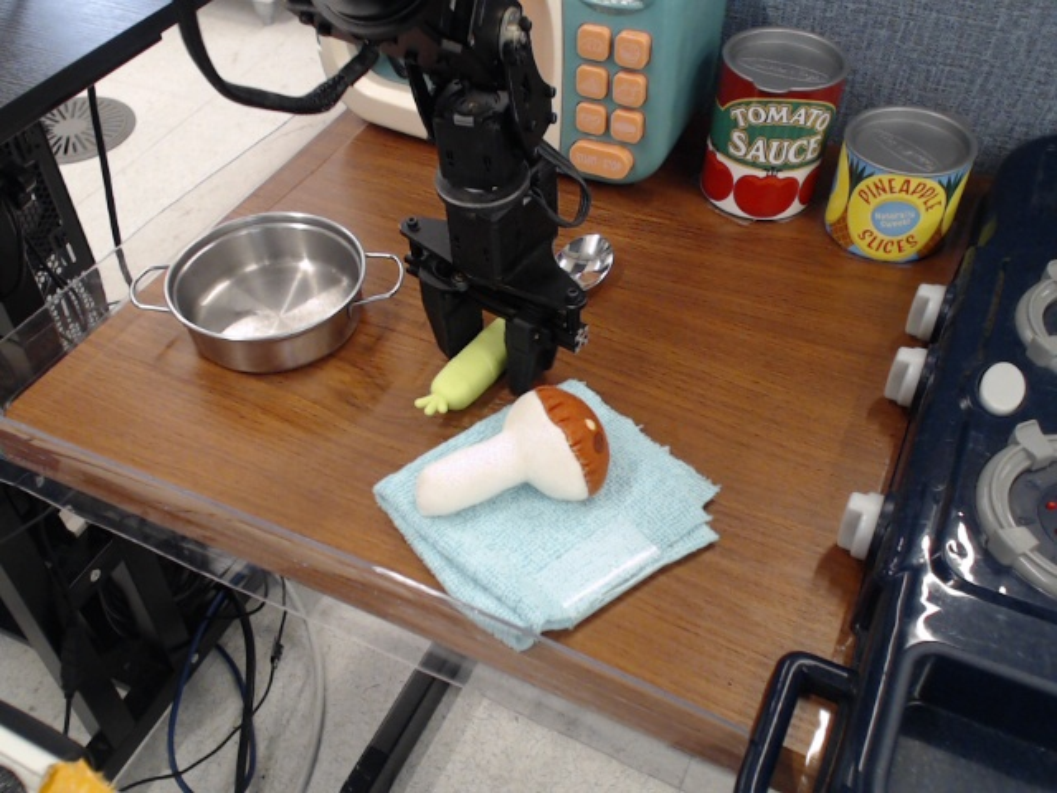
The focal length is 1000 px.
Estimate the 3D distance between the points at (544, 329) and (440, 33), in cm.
15.0
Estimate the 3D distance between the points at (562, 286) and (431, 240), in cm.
7.0
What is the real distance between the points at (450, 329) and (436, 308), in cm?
1.5
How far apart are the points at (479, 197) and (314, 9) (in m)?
0.106
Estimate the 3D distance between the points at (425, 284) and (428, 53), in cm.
13.7
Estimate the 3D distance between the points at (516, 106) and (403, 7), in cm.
8.5
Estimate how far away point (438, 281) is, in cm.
47.0
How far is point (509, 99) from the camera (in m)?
0.379
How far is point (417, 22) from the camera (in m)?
0.323
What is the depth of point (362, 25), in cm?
30.7
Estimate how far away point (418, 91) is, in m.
0.392
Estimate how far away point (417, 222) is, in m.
0.474
